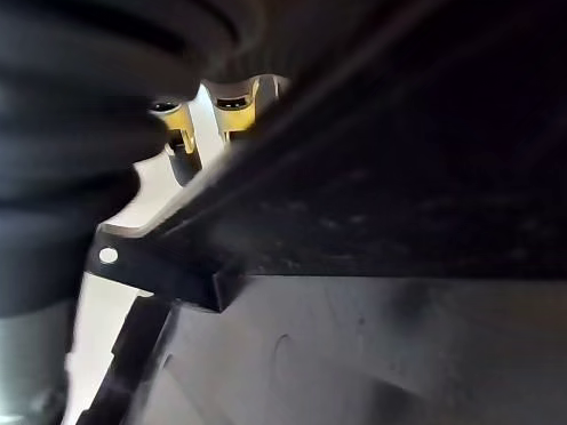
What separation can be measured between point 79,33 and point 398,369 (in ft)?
0.288

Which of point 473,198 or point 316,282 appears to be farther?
point 316,282

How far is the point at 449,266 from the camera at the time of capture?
70 millimetres

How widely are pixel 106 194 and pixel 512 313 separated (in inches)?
3.42

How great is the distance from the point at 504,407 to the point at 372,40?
6.4cm

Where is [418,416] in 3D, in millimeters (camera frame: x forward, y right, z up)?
(73, 28, -43)

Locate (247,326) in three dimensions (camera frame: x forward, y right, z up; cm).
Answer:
(14.2, -1.5, -4.6)

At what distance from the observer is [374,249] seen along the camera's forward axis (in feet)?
0.241

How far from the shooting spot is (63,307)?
11.9 cm

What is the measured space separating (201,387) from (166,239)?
0.089m

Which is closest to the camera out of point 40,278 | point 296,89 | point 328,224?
point 296,89

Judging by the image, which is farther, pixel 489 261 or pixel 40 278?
pixel 40 278

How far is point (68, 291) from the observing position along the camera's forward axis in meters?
0.114

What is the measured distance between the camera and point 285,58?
7.3cm

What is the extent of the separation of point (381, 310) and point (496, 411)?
1.28 inches

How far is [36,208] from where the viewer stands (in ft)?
0.258

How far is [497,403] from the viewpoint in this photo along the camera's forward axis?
0.062m

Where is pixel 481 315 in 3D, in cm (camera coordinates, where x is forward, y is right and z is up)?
(7.1, 3.9, -2.0)

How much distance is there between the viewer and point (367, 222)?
6.5 centimetres

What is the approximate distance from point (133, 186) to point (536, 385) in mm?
92

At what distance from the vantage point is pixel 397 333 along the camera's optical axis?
85 millimetres

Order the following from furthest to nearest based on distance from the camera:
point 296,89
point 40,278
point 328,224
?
point 40,278 > point 328,224 > point 296,89

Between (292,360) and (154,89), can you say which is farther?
(292,360)
